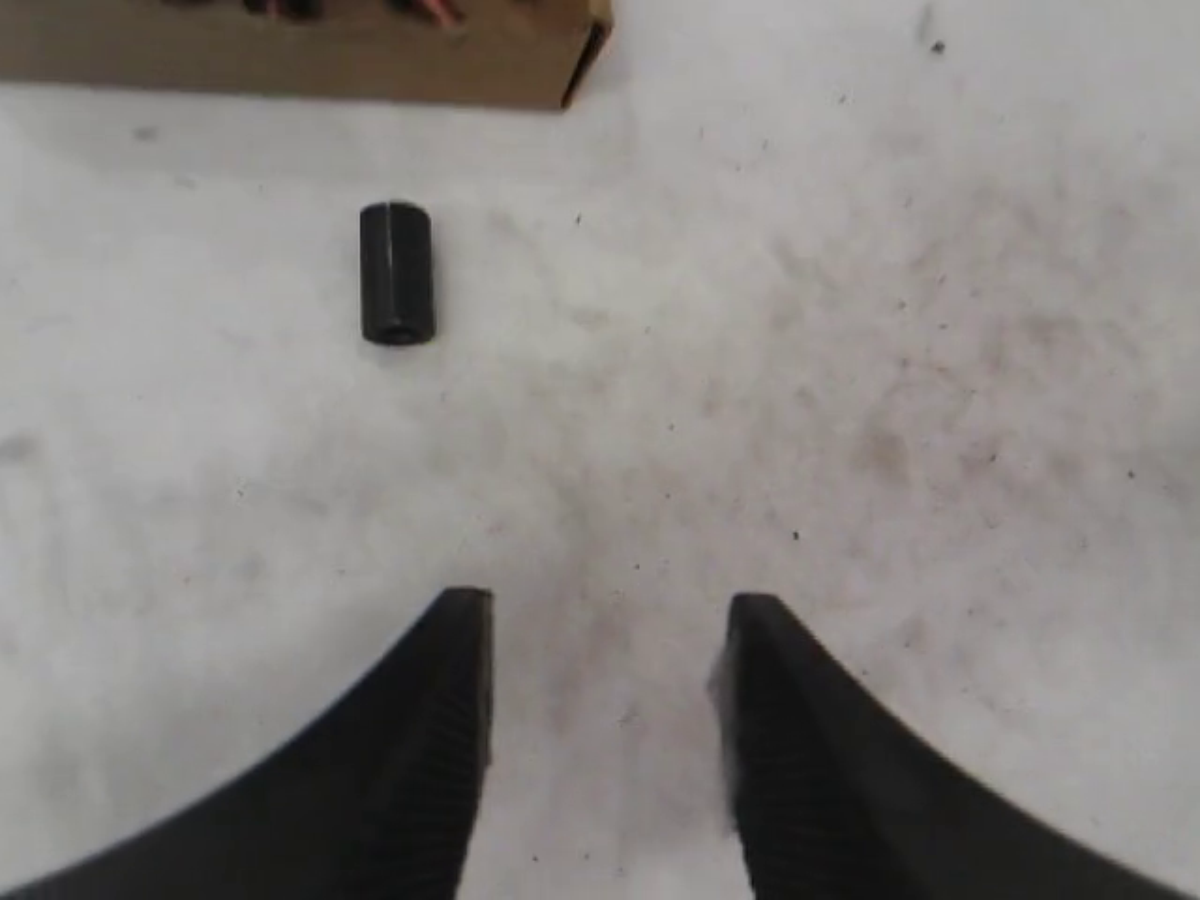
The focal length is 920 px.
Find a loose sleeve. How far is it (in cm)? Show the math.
Position in the image: (394, 274)
Edge pixels: (398, 203), (398, 345)
Size in the image = 345 − 203 = 142 px
True size ≈ 3.5 cm
Depth = focal length × true size ÷ size in the image = 920 × 3.5 ÷ 142 = 22.7 cm
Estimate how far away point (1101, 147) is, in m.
0.313
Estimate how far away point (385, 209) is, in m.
0.225
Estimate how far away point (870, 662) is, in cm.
24.1
